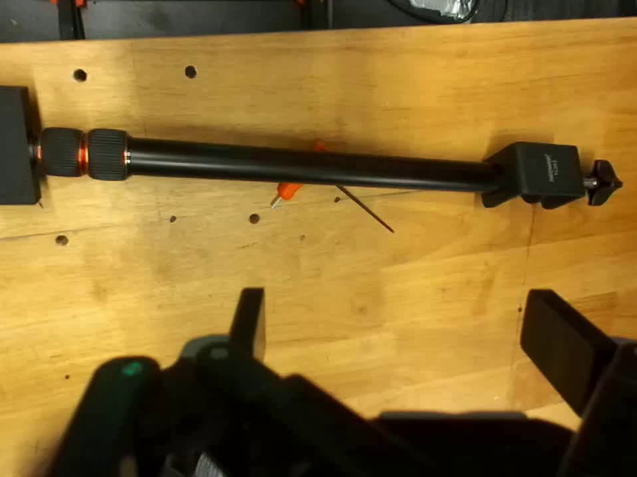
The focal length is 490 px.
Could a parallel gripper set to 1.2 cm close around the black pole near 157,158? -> no
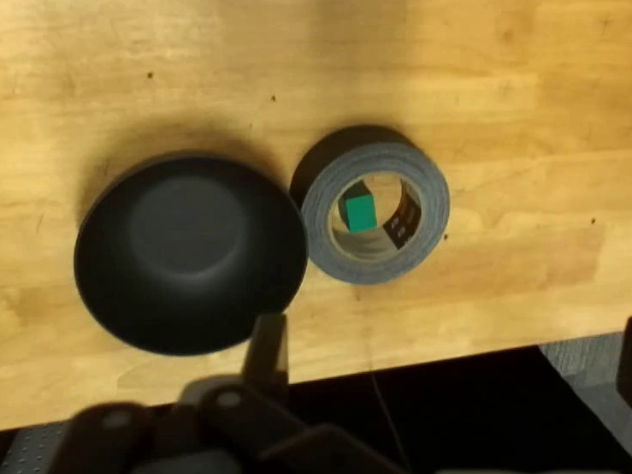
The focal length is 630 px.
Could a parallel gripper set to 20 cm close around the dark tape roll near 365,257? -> yes
